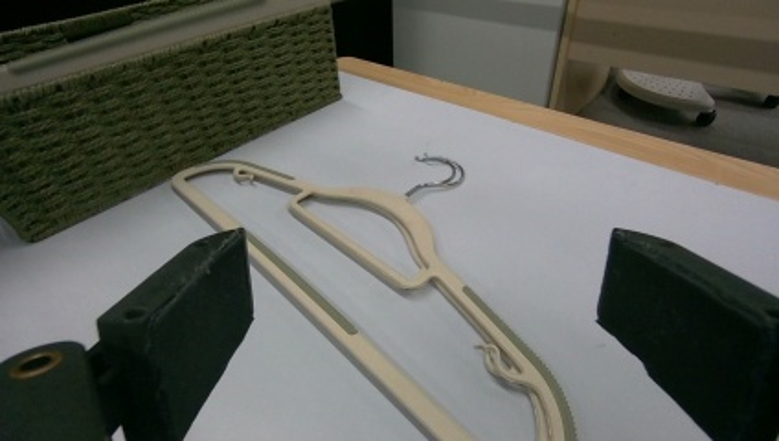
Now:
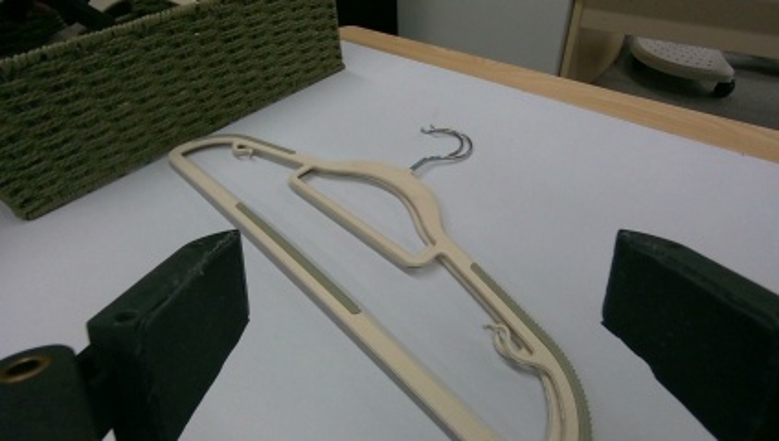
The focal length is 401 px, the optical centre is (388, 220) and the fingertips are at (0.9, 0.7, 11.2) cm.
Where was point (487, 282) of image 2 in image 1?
[478, 304]
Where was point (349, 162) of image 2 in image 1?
[347, 188]
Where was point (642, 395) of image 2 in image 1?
[624, 412]
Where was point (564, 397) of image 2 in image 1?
[551, 414]
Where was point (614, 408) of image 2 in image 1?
[599, 425]
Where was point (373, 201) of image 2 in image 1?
[370, 226]
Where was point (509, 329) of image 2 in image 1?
[499, 349]
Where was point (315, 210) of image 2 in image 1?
[313, 234]
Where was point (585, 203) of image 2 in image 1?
[570, 229]
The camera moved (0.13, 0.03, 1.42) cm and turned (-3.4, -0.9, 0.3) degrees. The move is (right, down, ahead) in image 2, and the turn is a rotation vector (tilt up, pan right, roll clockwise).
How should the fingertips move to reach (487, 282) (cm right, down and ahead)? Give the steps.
Same point in image 1: (478, 304)
Lens distortion: small
With the camera's turn undone = (478, 304) rotated by (3.4, 0.9, -0.3) degrees = (484, 279)
Disparity in x = 484 - 487 = -3 px, too small to triangulate
Depth ~ 25.6 cm
Right of the camera = (x - centre x) * depth / focal length = (487 - 388) * 25.6 / 401 = 6.3 cm
Down from the camera = (y - centre y) * depth / focal length = (282 - 220) * 25.6 / 401 = 4.0 cm
Offset = (right, down, depth) - fingertips = (6.3, 4.0, 25.6) - (0.9, 0.7, 11.2) = (5.4, 3.3, 14.4) cm
Would the fingertips close on that exact spot? no
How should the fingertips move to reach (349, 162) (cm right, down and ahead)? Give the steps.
Same point in image 1: (347, 188)
Lens distortion: small
With the camera's turn undone = (347, 188) rotated by (3.4, 0.9, -0.3) degrees = (353, 164)
Disparity in x = 353 - 349 = 4 px, too small to triangulate
Depth ~ 36.0 cm
Right of the camera = (x - centre x) * depth / focal length = (349 - 388) * 36.0 / 401 = -3.5 cm
Down from the camera = (y - centre y) * depth / focal length = (162 - 220) * 36.0 / 401 = -5.2 cm
Offset = (right, down, depth) - fingertips = (-3.5, -5.2, 36.0) - (0.9, 0.7, 11.2) = (-4.4, -5.9, 24.8) cm
Would the fingertips close on that exact spot? no
